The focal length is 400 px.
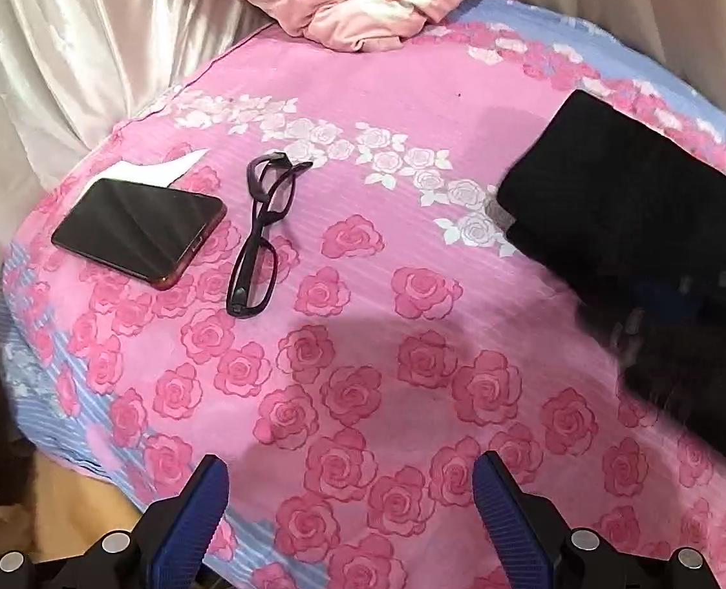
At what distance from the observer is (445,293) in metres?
0.21

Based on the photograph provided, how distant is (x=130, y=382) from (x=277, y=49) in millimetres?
393

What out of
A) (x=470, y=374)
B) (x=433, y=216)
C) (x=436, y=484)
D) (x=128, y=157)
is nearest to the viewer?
(x=436, y=484)

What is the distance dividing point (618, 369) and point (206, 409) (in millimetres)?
223

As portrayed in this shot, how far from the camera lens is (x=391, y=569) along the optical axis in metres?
0.14

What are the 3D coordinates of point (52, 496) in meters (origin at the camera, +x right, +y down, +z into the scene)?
(-0.303, 0.181, 0.263)

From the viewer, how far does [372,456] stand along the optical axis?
17.3 cm

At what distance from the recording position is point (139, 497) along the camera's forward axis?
0.18 meters

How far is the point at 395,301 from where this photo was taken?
21.4 centimetres

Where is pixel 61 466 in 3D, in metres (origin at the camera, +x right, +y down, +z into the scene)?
(-0.291, 0.152, 0.277)

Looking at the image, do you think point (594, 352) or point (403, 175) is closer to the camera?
point (594, 352)

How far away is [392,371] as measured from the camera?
0.638 feet

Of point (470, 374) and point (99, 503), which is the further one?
point (99, 503)

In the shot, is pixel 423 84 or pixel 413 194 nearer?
pixel 413 194

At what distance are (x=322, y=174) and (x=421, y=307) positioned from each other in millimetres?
123

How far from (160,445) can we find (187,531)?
0.422ft

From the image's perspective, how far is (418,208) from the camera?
9.70 inches

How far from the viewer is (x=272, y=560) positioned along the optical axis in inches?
5.89

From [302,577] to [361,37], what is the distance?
454 millimetres

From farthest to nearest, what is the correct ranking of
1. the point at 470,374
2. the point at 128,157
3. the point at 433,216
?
the point at 128,157 > the point at 433,216 > the point at 470,374

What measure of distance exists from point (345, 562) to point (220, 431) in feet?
0.29

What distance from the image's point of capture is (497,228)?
235 millimetres

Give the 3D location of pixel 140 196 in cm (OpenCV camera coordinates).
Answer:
(-17.2, -8.4, 27.5)
